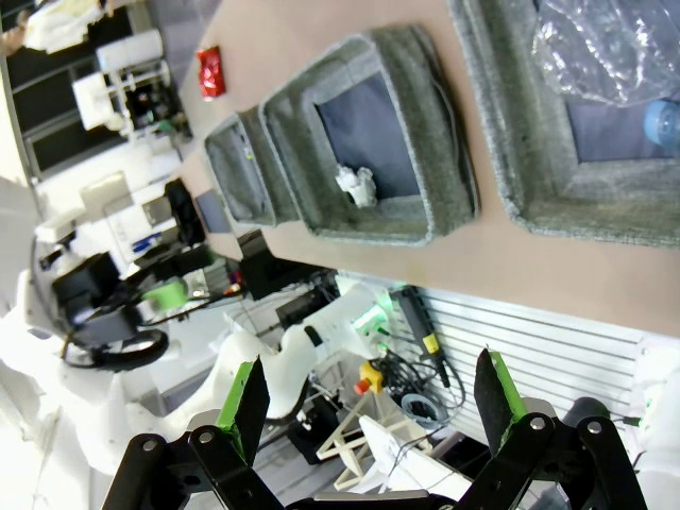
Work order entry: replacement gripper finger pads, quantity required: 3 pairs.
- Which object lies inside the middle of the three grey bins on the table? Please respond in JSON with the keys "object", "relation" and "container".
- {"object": "crumpled white item", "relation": "in", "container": "middle grey bin"}
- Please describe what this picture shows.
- The picture shows a sideways view from above a gripper with green-lined fingers, looking towards a table bearing grey bins and a small red item, with a white robot arm and cluttered laboratory equipment in the background.
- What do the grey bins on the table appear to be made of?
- Grey fabric or felt.
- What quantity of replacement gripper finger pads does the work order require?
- The work order requires 3 pairs of replacement gripper finger pads.
- Which of the spot at (x=64, y=183) and the spot at (x=639, y=387) is at the greater distance from the camera?
- the spot at (x=64, y=183)
